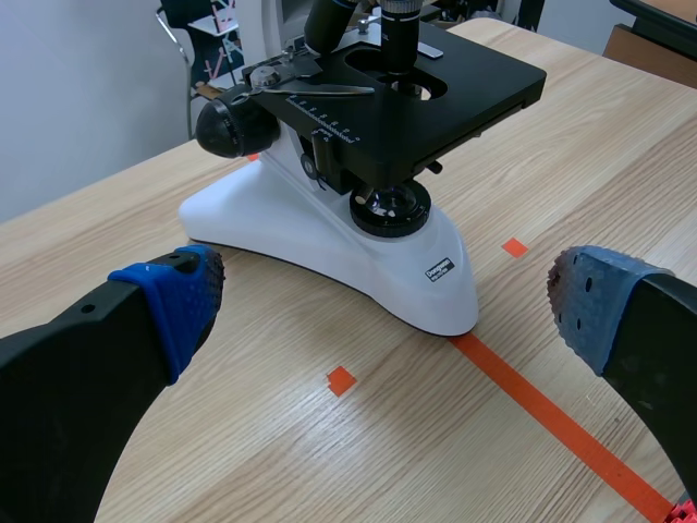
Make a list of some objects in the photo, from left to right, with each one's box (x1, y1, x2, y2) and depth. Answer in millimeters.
- white and black microscope: [180, 0, 546, 336]; 229 mm
- orange tape: [328, 366, 357, 397]; 335 mm
- orange tape: [451, 335, 673, 522]; 284 mm
- orange tape: [502, 239, 528, 258]; 414 mm

